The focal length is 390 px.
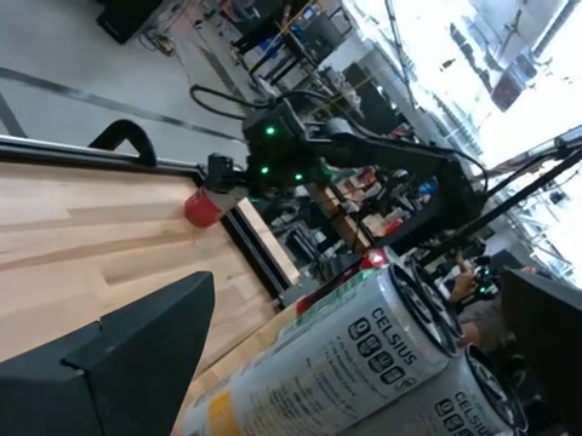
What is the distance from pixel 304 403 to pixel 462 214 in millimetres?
551

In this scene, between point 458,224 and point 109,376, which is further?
point 458,224

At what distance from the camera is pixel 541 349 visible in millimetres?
86

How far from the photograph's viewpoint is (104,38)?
3154 millimetres

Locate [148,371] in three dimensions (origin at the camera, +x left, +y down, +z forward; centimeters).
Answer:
(2.7, 2.9, 7.7)

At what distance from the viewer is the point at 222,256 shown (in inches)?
29.01

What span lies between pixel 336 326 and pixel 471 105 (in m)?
5.247

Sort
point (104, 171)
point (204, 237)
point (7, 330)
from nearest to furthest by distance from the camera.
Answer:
point (7, 330) → point (104, 171) → point (204, 237)

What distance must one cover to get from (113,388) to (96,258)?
18.99 inches

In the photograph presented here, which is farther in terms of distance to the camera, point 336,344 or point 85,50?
point 85,50

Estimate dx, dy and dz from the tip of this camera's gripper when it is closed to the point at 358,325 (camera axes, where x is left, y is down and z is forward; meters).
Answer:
(-0.012, 0.030, 0.074)

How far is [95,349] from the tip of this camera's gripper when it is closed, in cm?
6.6

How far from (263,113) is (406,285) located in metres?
0.404

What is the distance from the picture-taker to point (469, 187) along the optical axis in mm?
634

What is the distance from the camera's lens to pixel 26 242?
0.441m

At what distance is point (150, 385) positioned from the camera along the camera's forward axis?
0.078 m

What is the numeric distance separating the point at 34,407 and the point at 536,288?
0.097m

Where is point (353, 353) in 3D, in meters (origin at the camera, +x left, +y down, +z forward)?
(-0.030, 0.063, 0.181)

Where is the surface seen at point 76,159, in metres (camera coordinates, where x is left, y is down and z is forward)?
(0.295, -0.082, 0.572)

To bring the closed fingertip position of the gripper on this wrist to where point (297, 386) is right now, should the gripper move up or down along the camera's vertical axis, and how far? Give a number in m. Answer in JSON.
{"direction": "down", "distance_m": 0.064}

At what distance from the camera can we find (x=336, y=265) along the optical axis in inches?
29.45

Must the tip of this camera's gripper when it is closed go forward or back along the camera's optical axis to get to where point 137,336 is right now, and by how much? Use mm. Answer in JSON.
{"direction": "back", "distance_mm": 35}

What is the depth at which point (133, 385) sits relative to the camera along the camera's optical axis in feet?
0.239

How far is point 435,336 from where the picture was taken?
0.180 m

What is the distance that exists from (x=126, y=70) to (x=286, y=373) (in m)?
3.367

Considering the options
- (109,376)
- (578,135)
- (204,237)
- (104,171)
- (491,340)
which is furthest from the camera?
(578,135)
